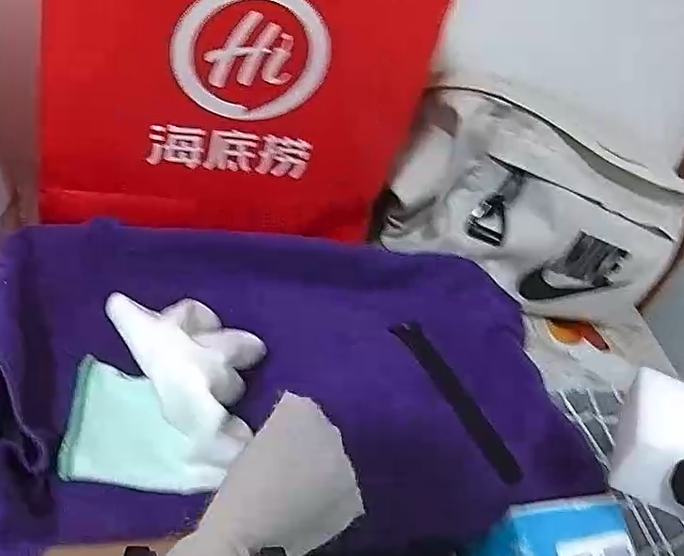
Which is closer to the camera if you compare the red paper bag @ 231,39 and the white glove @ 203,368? The white glove.
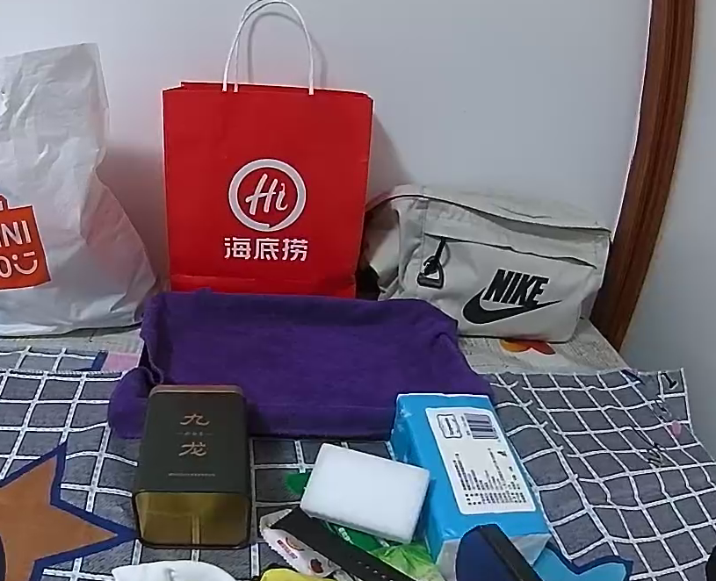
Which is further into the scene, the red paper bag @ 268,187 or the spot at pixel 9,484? The red paper bag @ 268,187.
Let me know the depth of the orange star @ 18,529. Roughly 12.4 inches.
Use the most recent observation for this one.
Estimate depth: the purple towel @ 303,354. Roughly 23.5 inches.
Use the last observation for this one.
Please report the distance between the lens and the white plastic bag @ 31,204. Roughly 17.9 inches.
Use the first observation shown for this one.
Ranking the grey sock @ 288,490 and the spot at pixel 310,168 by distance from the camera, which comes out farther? The spot at pixel 310,168.
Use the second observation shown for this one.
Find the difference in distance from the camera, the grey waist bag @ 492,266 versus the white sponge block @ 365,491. Roughly 12.7 inches.
